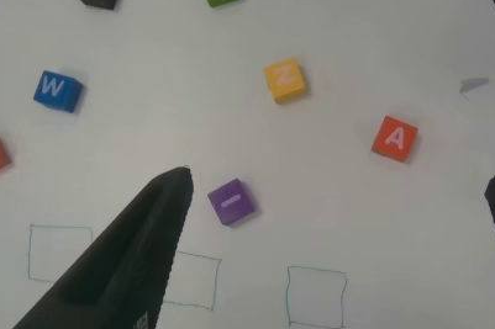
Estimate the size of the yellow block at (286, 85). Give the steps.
True size ≈ 3.4 cm
Edges: (279, 62), (291, 98)
Size in pixels = √((291 − 279)² + (98 − 62)²) = 38 px
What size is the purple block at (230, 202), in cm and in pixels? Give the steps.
True size ≈ 3.0 cm
Edges: (215, 210), (247, 194)
Size in pixels = √((247 − 215)² + (210 − 194)²) = 36 px
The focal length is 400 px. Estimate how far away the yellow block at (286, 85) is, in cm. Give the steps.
Distance = focal length × true size / size in pixels = 400 × 3.4 / 38 = 35.8 cm
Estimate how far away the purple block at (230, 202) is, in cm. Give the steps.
Distance = focal length × true size / size in pixels = 400 × 3.0 / 36 = 33.3 cm
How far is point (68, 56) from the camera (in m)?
0.375
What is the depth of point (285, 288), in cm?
34.3
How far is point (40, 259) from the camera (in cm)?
35.3
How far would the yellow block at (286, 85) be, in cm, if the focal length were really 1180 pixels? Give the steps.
Distance = focal length × true size / size in pixels = 1180 × 3.4 / 38 = 105.6 cm
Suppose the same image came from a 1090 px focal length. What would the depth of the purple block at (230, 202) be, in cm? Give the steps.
Distance = focal length × true size / size in pixels = 1090 × 3.0 / 36 = 90.8 cm
